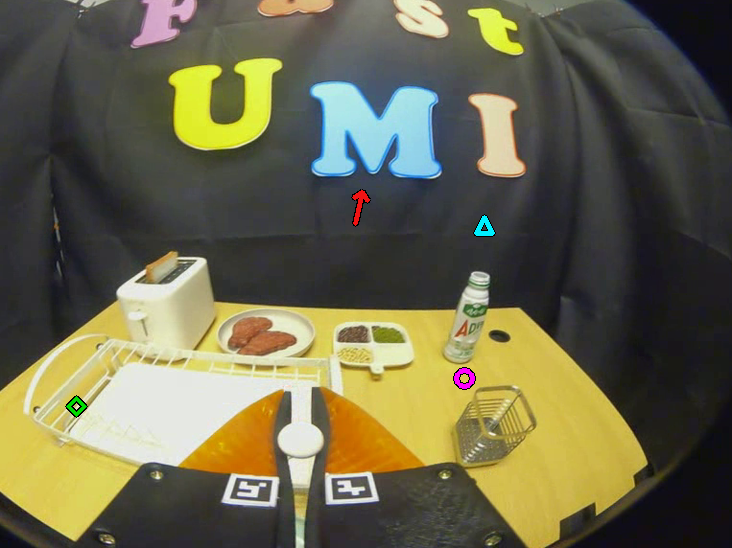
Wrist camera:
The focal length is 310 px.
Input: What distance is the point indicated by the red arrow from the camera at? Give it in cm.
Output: 81.6 cm.
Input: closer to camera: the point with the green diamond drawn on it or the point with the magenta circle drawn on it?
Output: The point with the green diamond drawn on it.
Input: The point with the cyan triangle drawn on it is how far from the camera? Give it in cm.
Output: 90.3 cm.
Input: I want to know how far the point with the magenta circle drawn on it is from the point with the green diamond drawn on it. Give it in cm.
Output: 65.7 cm.
